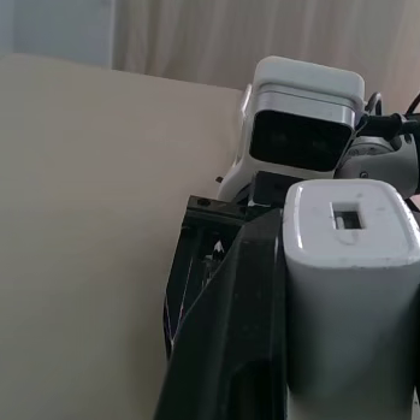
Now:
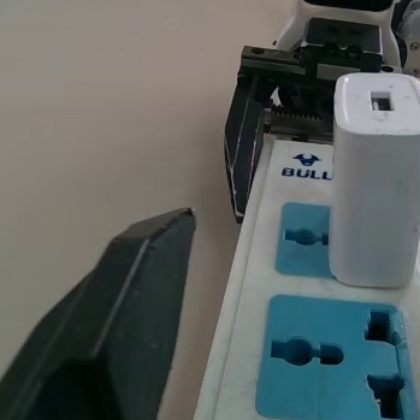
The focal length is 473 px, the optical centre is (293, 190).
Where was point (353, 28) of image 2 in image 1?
hidden
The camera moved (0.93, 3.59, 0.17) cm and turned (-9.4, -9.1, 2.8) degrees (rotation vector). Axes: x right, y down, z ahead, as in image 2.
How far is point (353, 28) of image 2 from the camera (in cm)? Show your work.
In image 1: hidden, so can't triangulate
Depth ≈ 21.8 cm
